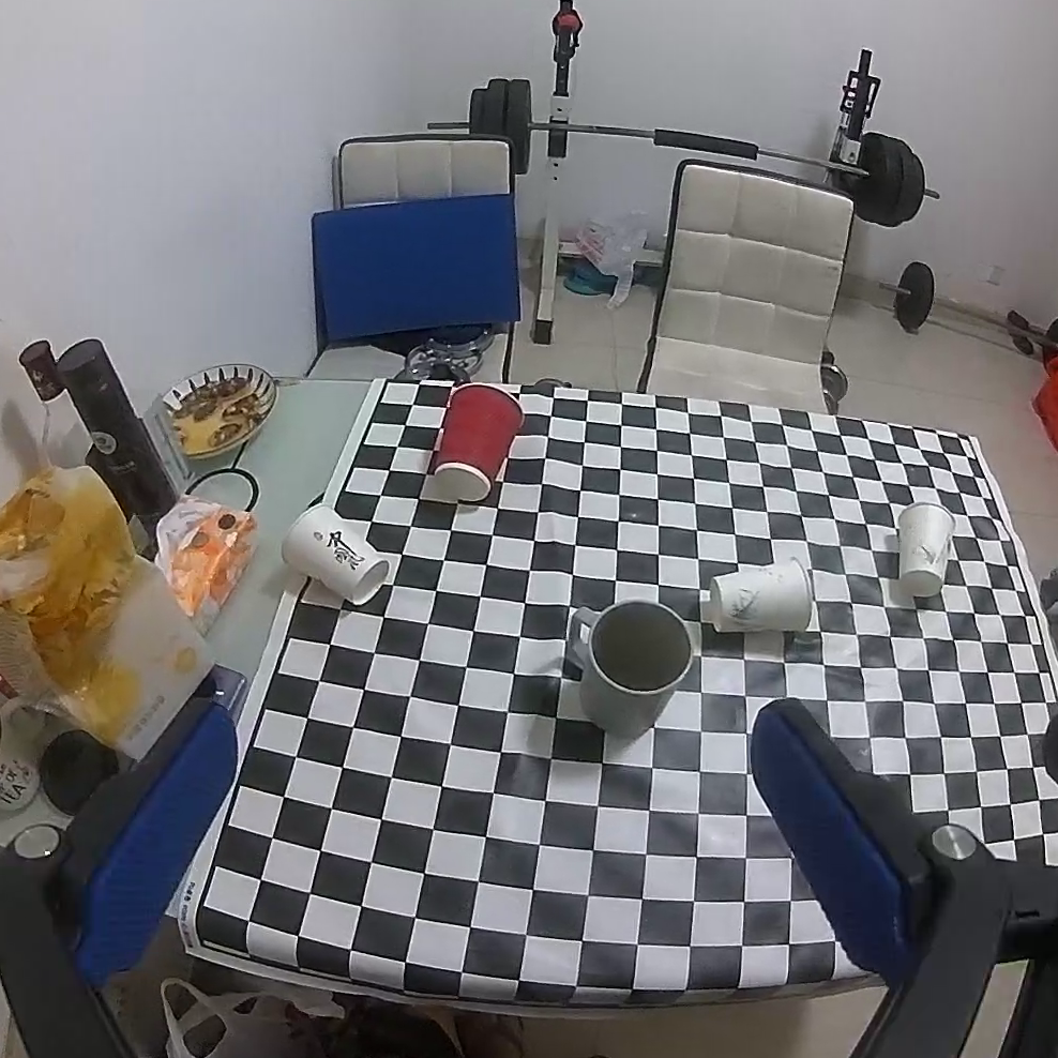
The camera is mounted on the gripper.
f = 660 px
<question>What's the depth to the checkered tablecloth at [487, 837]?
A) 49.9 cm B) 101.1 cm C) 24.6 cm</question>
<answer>A) 49.9 cm</answer>
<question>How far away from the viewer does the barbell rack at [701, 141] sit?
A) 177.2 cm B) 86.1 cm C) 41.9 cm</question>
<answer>A) 177.2 cm</answer>
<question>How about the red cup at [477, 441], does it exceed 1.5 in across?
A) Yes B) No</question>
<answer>A) Yes</answer>
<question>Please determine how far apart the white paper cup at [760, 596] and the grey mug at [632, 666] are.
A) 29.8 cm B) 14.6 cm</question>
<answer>B) 14.6 cm</answer>
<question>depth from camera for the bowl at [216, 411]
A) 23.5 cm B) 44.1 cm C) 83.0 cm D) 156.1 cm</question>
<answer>C) 83.0 cm</answer>
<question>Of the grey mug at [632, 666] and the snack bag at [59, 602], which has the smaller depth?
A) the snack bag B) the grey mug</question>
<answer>A) the snack bag</answer>
